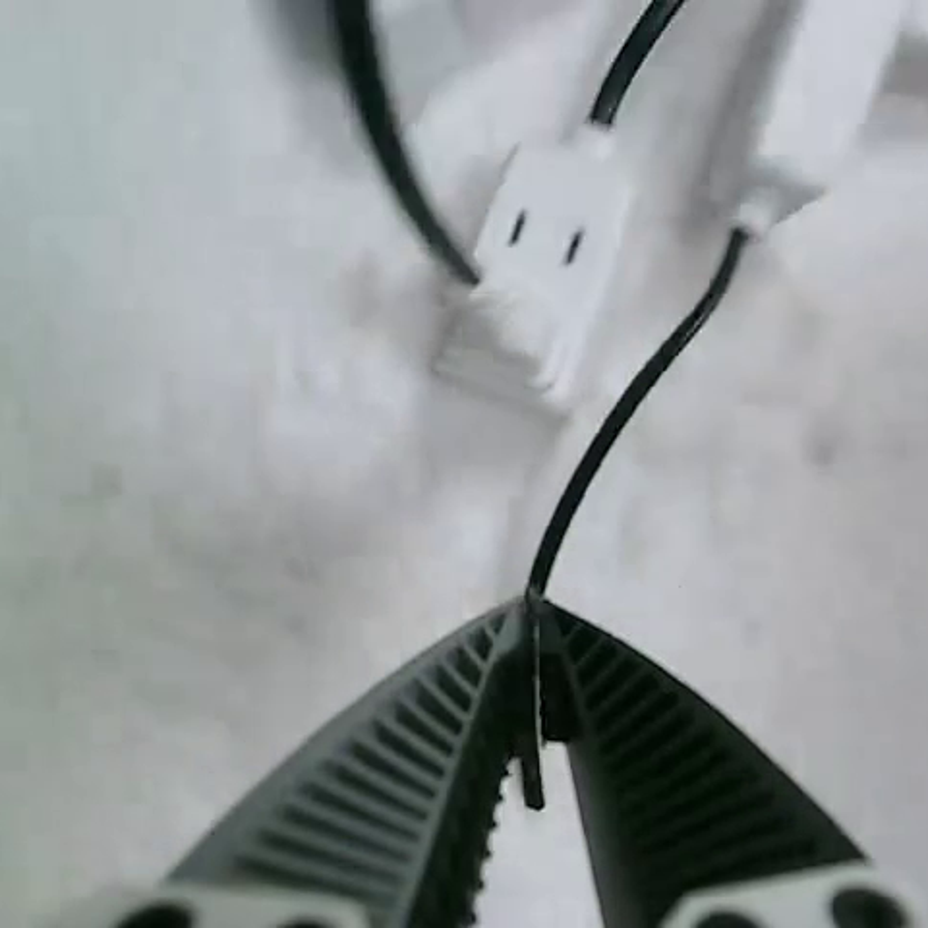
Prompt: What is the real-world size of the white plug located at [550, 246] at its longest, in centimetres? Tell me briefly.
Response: Maybe 6 cm.

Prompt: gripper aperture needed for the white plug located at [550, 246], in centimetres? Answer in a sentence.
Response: I'd say 3 cm.

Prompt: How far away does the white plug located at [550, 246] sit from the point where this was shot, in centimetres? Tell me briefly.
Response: About 17 cm from the camera.

